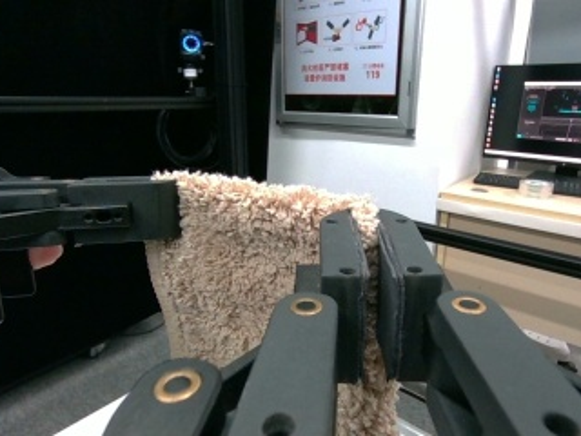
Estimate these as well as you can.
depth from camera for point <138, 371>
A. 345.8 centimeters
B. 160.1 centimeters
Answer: B
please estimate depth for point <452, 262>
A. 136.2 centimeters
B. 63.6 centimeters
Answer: A
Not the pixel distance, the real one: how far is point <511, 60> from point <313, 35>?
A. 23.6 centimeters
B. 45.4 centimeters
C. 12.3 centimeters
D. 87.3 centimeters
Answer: D
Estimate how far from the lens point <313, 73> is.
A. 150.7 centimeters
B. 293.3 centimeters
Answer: A
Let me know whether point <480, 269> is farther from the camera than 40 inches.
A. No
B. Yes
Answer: B
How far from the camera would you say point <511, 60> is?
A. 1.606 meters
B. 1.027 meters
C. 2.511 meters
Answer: A
